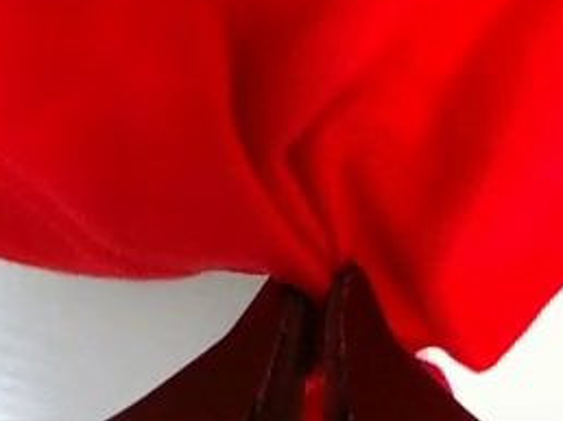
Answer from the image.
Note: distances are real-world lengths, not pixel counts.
how far away is the spot at pixel (337,286) from the spot at pixel (361,1)
43 mm
Find the distance between the spot at pixel (474,25) and the spot at pixel (354,341).
54 mm
The spot at pixel (382,107) — depth?
133 mm
Measure the spot at pixel (382,107) to the spot at pixel (470,330), straight line.
50 mm
Estimate the distance between the camera and the spot at pixel (354,341).
105 mm
